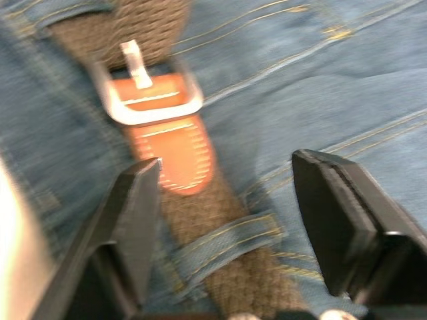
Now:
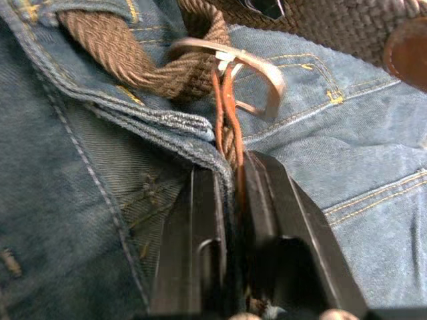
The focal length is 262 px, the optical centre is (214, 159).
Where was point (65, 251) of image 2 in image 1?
[89, 188]
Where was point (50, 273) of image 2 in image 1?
[80, 206]
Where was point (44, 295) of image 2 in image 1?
[77, 221]
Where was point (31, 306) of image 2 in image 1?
[69, 229]
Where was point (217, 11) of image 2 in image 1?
out of view
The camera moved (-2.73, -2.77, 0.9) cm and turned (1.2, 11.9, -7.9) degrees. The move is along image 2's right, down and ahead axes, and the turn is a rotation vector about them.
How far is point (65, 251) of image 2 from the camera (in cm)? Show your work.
Same point in image 1: (89, 188)
Lens distortion: small
Without the rotation = (89, 188) rotated by (-1.2, -11.9, 7.9) degrees = (10, 174)
Disparity in y = 174 - 251 = -77 px
Pixels from centre = 174 - 159 = 15 px
Depth = (focal length × move down - pixels from centre × move ahead) / disparity = (262 × (-2.77) - 15 × 0.9) / (-77) = (-725.74 - 13.5) / (-77) = -739.24 / (-77) = 9.6 cm
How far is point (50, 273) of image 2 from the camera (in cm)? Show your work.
Same point in image 1: (80, 206)
Lens distortion: small
Without the rotation = (80, 206) rotated by (-1.2, -11.9, 7.9) degrees = (-5, 193)
Disparity in y = 193 - 273 = -80 px
Pixels from centre = 193 - 159 = 34 px
Depth = (focal length × move down - pixels from centre × move ahead) / disparity = (262 × (-2.77) - 34 × 0.9) / (-80) = (-725.74 - 30.6) / (-80) = -756.34 / (-80) = 9.5 cm
